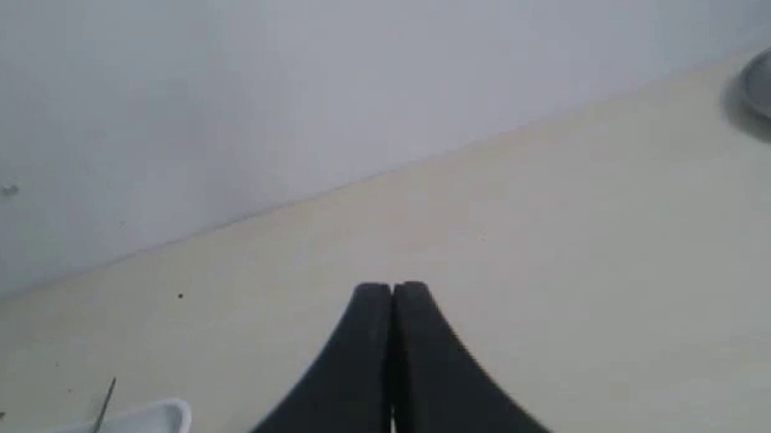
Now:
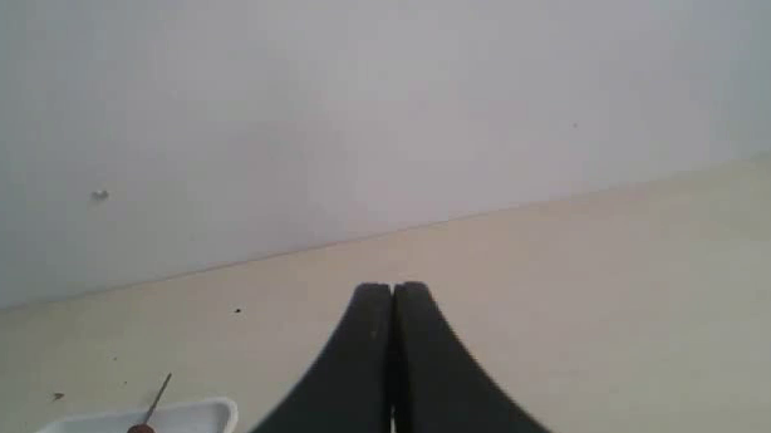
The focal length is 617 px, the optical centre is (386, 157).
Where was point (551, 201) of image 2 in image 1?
[492, 139]
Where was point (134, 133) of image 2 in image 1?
[33, 122]
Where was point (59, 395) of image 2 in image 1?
[1, 415]
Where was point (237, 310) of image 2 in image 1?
[180, 295]
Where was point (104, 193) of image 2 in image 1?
[14, 188]
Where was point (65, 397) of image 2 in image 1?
[7, 416]
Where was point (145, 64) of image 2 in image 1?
[29, 45]
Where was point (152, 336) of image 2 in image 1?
[92, 337]
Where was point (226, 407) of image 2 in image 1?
[178, 409]
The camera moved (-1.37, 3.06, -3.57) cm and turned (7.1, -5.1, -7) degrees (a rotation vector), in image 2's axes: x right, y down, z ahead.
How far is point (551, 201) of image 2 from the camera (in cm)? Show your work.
Same point in image 1: (492, 139)
Lens distortion: small
Corrected for the turn = (492, 139) rotated by (-7.1, 5.1, 7) degrees = (547, 233)
Disparity in y = 233 − 201 = 32 px
Pixels from centre = 233 − 157 = 76 px
Depth = (focal length × move down − pixels from centre × move ahead) / disparity = (617 × 3.06 − 76 × (-3.57)) / 32 = (1888.02 − (-271.32)) / 32 = 2159.34 / 32 = 67.5 cm
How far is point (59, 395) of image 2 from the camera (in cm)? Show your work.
Same point in image 1: (1, 415)
Lens distortion: small
Corrected for the turn = (1, 415) rotated by (-7.1, 5.1, 7) degrees = (22, 446)
Disparity in y = 446 − 395 = 51 px
Pixels from centre = 446 − 157 = 289 px
Depth = (focal length × move down − pixels from centre × move ahead) / disparity = (617 × 3.06 − 289 × (-3.57)) / 51 = (1888.02 − (-1031.73)) / 51 = 2919.75 / 51 = 57.2 cm
